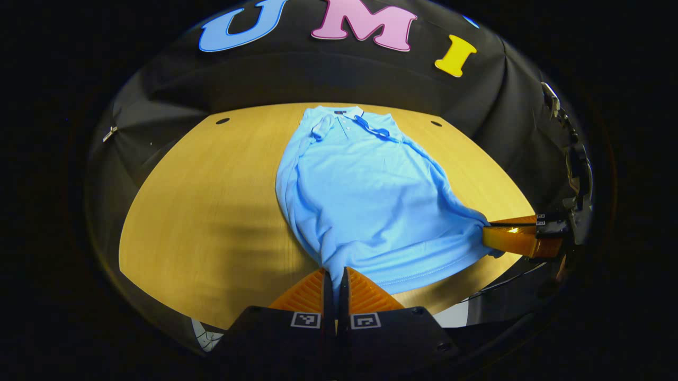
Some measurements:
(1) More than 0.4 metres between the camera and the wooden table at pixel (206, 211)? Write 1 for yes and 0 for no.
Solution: 0
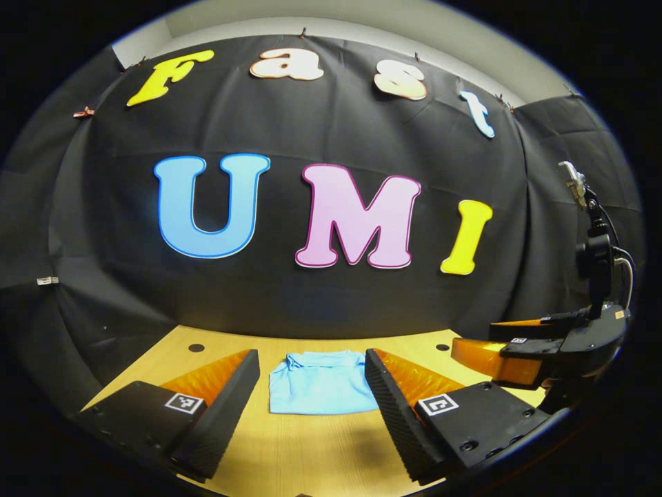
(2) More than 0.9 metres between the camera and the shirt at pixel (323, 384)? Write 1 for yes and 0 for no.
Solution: 0
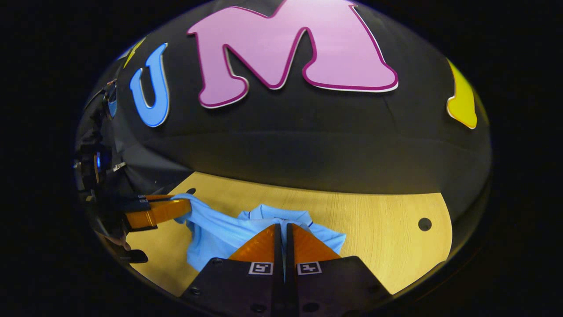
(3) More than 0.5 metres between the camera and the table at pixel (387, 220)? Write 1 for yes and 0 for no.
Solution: 0
